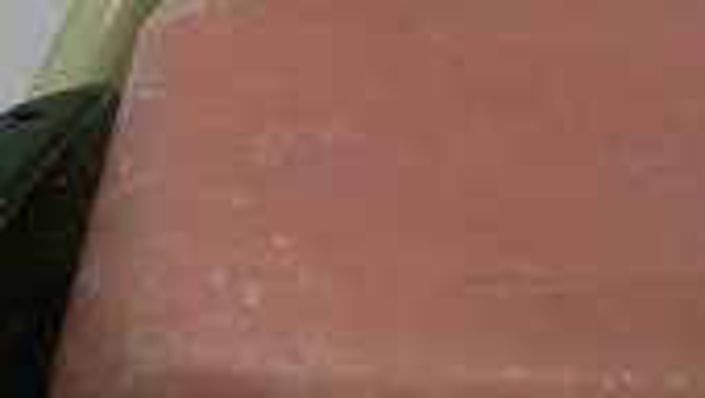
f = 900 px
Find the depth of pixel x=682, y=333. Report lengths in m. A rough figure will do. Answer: 0.07 m.
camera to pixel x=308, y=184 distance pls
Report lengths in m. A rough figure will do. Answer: 0.08 m.
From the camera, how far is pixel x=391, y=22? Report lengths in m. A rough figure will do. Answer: 0.08 m.
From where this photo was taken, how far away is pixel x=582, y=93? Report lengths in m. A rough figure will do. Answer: 0.08 m.
